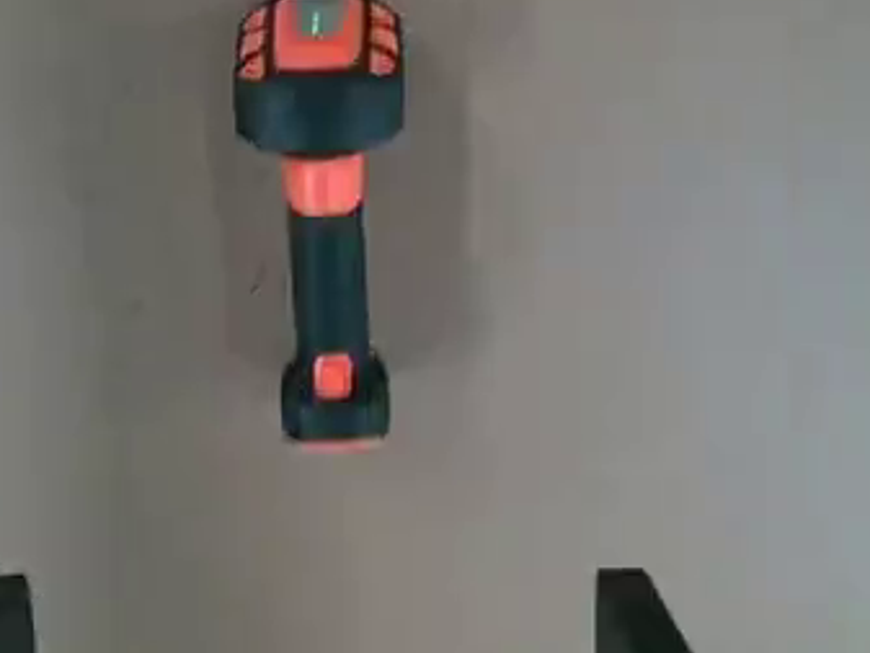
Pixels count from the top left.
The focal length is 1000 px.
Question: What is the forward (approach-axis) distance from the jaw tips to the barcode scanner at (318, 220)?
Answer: ~25.1 centimeters.

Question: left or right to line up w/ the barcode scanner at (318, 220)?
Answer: Left.

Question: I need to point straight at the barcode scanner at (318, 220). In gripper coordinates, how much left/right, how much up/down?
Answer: Left 1.6 centimeters, then up 3.0 centimeters.

